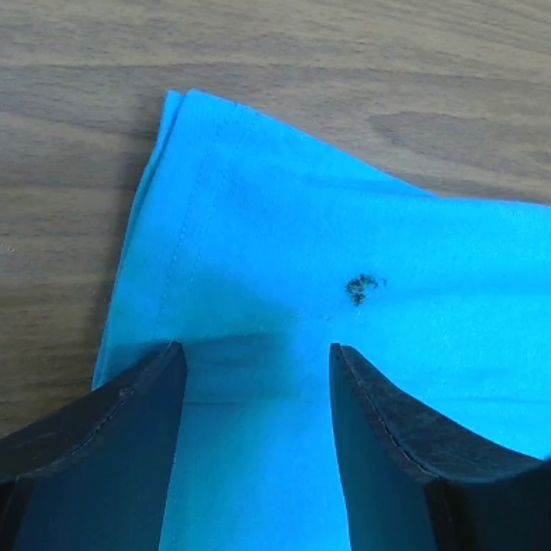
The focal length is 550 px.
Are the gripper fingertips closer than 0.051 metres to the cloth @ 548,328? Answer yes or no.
no
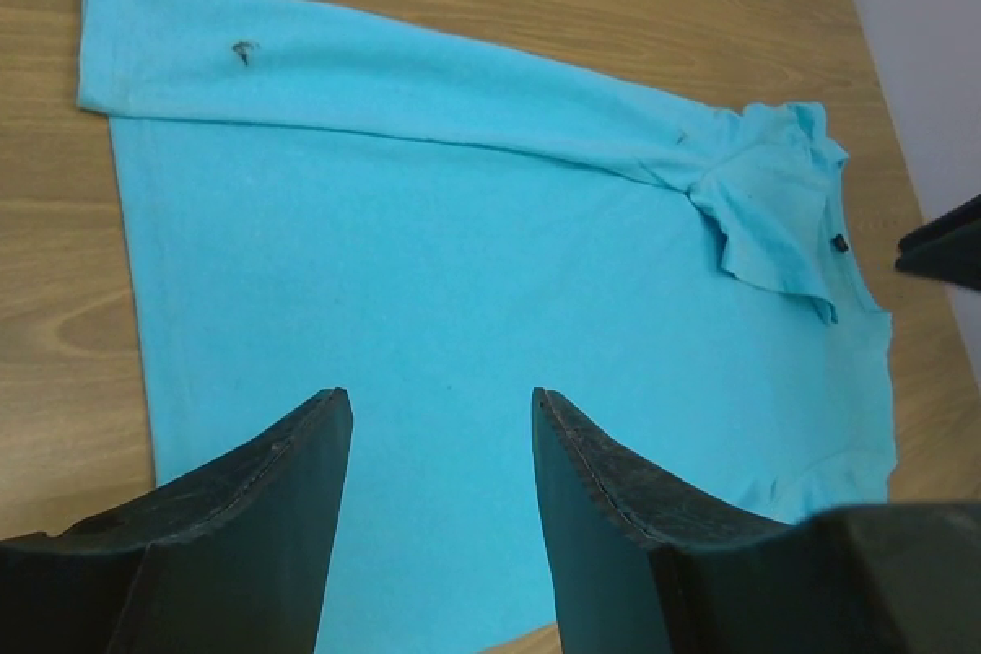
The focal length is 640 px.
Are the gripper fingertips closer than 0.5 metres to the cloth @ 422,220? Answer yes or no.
yes
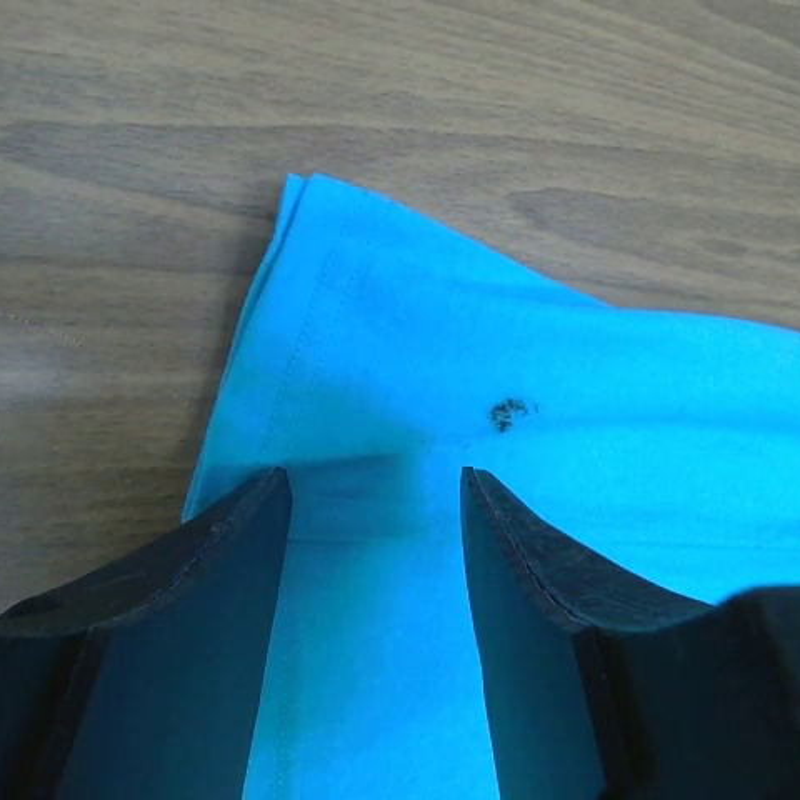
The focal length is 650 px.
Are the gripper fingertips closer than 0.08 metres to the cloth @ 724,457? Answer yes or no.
no
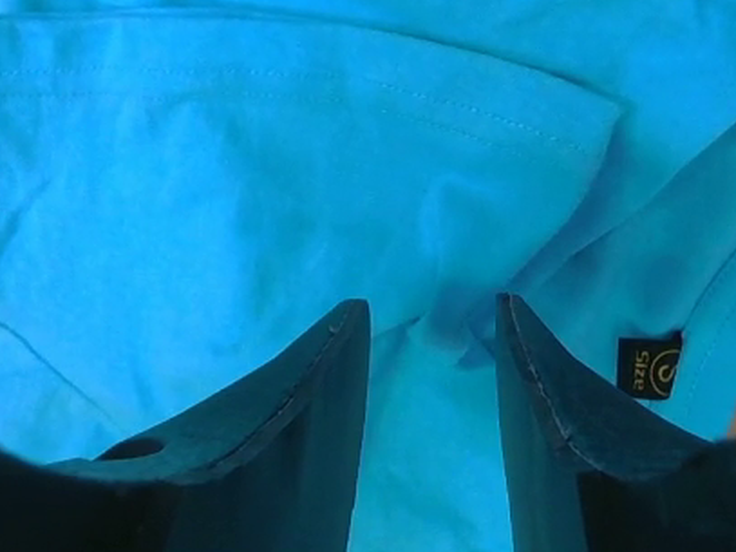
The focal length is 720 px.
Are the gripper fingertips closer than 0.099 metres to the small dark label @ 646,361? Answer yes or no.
yes
